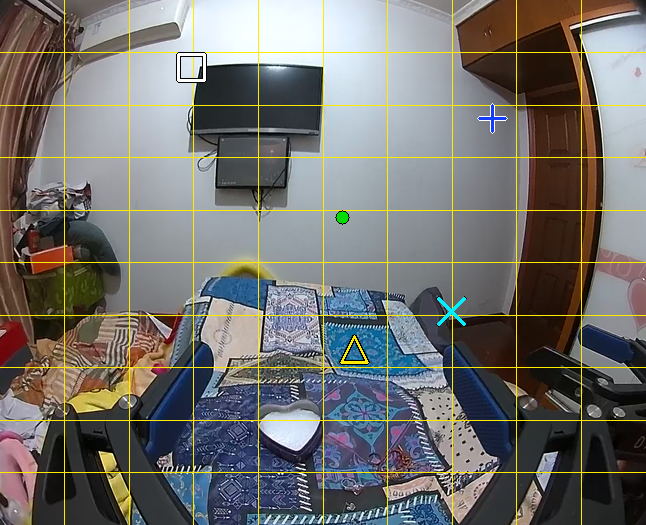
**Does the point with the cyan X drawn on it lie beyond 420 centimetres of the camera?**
no

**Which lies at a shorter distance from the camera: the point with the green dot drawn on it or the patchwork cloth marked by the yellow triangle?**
the patchwork cloth marked by the yellow triangle

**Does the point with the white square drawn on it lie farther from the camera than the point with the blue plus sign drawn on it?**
no

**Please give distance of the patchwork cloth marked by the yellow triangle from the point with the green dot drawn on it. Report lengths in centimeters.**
~101 centimetres

